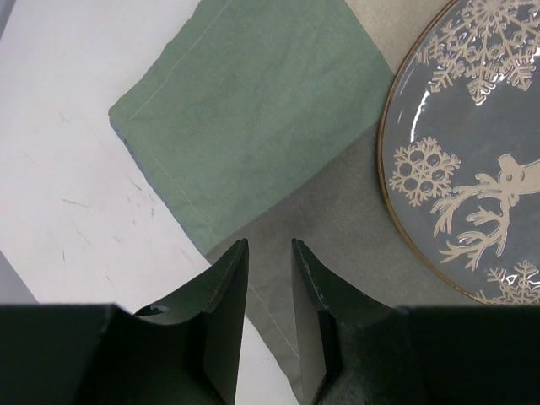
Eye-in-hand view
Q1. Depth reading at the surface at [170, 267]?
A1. 33.7 cm

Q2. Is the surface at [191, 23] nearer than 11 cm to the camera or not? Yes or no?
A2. no

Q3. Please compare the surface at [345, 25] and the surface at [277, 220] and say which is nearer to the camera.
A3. the surface at [345, 25]

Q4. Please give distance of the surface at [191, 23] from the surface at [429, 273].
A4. 25.9 cm

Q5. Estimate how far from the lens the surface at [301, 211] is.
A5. 25.8 cm

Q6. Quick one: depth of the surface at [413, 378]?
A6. 3.0 cm

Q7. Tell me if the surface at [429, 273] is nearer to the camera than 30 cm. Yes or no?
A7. yes

